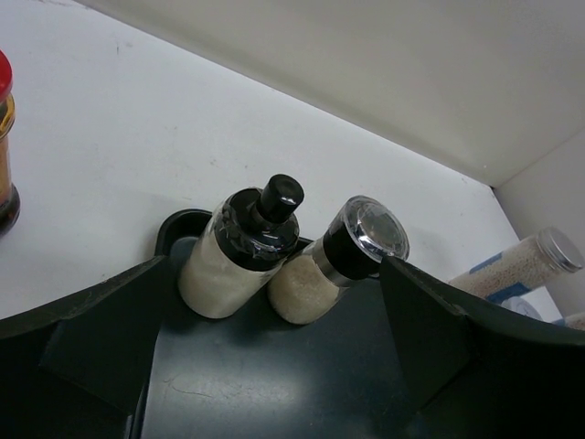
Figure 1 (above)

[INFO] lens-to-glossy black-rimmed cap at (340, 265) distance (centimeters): 27.4
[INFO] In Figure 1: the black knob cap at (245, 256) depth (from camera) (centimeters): 23.5
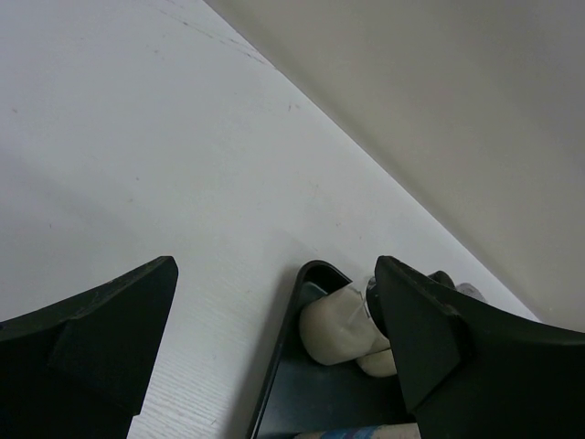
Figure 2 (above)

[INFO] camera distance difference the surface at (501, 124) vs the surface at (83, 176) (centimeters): 28.2
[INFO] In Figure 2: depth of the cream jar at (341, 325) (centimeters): 30.7
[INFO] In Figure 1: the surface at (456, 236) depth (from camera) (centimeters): 61.1
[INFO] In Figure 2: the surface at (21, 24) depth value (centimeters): 30.6
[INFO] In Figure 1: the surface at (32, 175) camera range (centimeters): 29.6
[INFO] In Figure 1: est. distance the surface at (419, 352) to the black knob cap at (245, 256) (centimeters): 14.6
